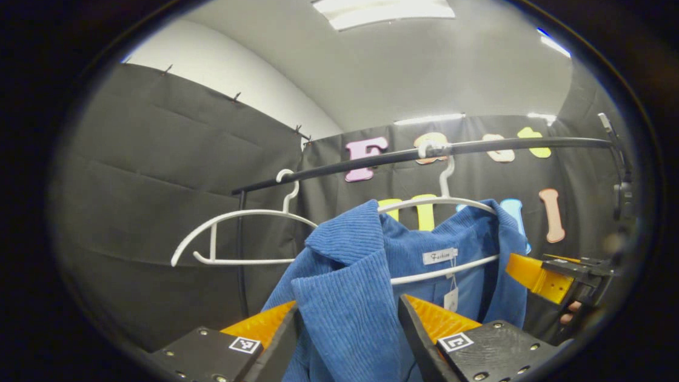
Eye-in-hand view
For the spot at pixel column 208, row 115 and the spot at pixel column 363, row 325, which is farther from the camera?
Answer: spot at pixel column 208, row 115
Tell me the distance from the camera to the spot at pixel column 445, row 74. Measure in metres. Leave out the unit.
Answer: 1.736
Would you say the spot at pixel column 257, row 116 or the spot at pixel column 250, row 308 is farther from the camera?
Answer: spot at pixel column 257, row 116
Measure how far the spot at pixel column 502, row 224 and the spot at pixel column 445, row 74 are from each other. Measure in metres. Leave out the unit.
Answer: 2.542
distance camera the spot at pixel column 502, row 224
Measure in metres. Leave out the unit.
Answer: 0.205
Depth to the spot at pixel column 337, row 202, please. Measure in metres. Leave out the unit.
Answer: 1.138
